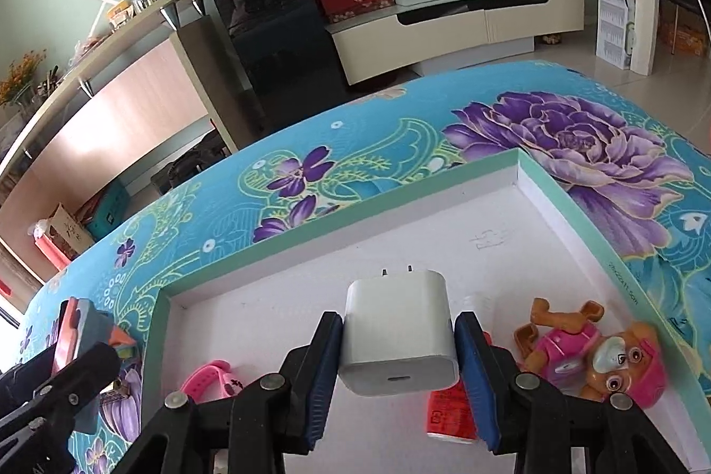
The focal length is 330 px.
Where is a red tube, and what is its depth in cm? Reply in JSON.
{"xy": [450, 414], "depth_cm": 12.2}
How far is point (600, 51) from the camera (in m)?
1.216
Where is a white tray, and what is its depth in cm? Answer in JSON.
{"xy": [344, 223], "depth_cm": 21.1}
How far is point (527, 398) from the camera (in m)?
0.067
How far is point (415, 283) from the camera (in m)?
0.122
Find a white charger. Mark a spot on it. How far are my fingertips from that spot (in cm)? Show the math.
Where the fingertips would meet: pixel (398, 326), depth ≈ 12.9 cm
White charger: pixel (401, 339), depth ≈ 10.2 cm
Ahead = object depth - fingertip depth = 10.2 - 12.9 = -2.7 cm
Right of the fingertips ≈ 0.1 cm
Down from the fingertips ≈ -0.3 cm
Total distance = √(ahead² + right² + down²) = √((-2.7)² + 0.1² + (-0.3)²) = 2.7 cm
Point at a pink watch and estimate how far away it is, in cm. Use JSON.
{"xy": [208, 378], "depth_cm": 17.2}
